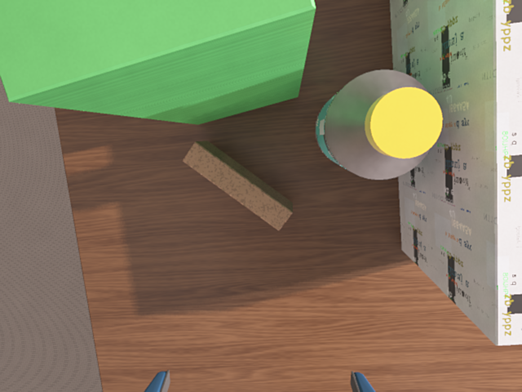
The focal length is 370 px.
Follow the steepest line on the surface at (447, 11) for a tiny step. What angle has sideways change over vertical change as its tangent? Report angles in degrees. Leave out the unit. 0
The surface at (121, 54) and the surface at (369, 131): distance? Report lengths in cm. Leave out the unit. 10.8
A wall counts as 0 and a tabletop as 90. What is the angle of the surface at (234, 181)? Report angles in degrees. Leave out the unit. 90
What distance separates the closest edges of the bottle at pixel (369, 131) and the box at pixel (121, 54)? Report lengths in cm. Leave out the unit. 2.1
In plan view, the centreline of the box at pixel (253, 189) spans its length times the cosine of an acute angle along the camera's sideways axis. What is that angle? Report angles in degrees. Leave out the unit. 36
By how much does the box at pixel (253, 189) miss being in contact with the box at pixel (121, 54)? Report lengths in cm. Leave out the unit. 1.5
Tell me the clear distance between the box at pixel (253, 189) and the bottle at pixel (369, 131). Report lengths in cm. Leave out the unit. 4.8
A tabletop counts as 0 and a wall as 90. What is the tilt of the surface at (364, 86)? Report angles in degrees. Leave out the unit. 60
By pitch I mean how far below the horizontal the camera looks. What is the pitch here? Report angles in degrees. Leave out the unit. 80
